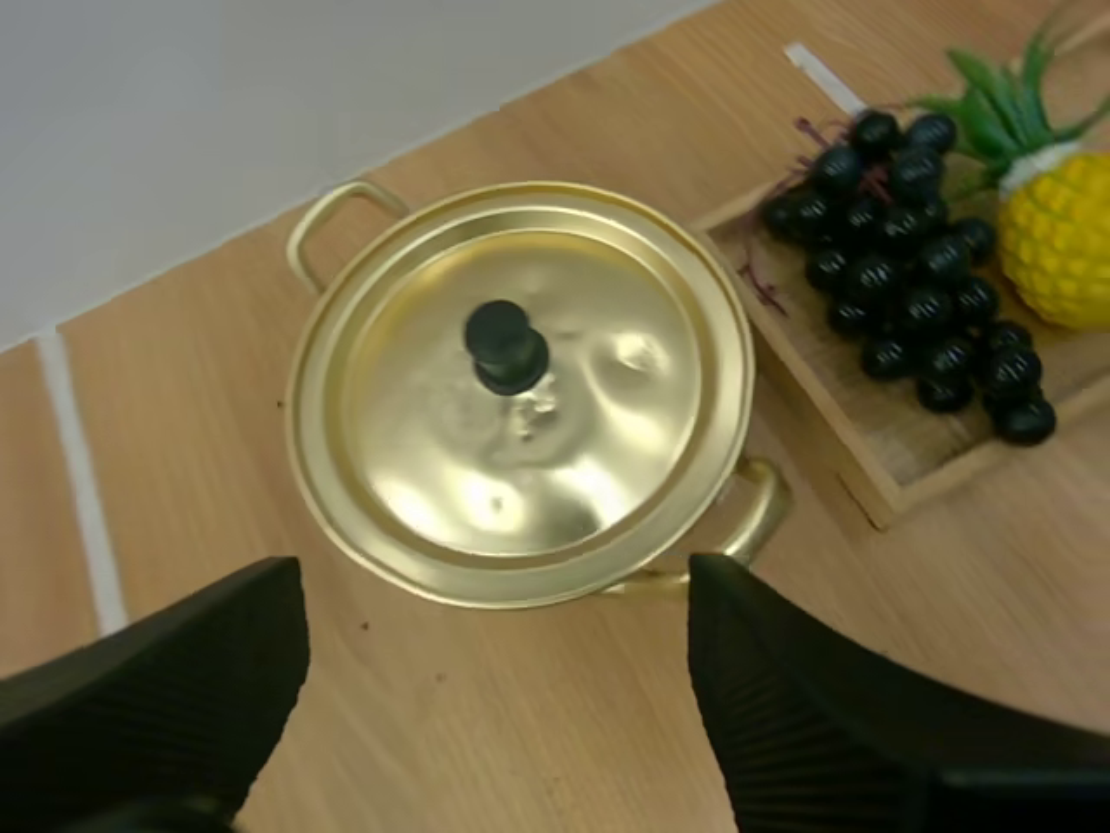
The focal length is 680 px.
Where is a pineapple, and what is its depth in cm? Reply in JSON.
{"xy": [1053, 186], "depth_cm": 26.2}
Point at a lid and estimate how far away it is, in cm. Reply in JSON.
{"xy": [522, 391], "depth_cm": 23.8}
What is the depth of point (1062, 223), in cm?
25.6
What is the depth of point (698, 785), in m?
0.25
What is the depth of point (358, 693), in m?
0.28
